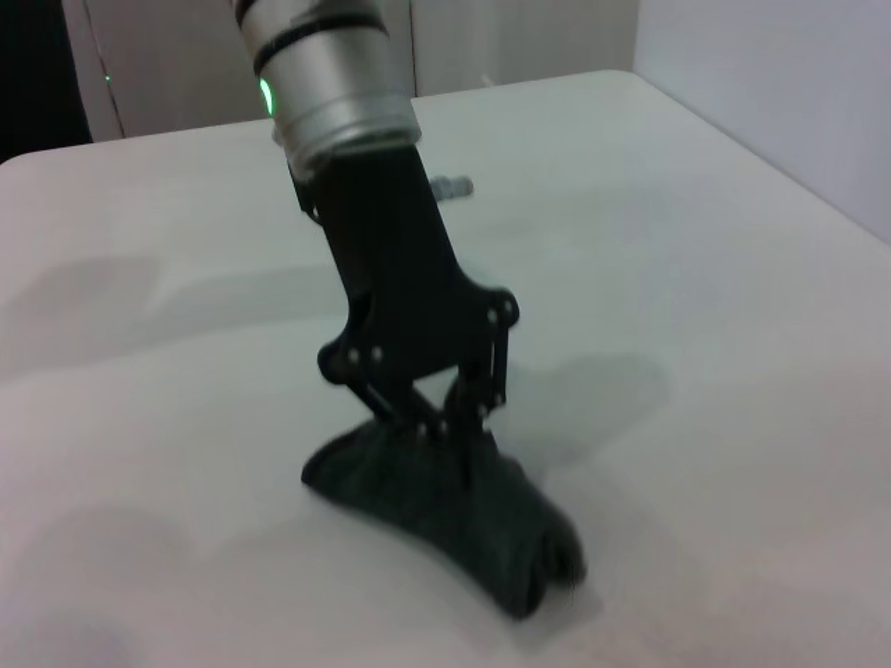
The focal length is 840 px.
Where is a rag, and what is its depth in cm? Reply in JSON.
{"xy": [453, 511], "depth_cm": 36.2}
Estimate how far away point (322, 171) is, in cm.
31.6
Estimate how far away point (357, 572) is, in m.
0.37
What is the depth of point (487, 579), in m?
0.35
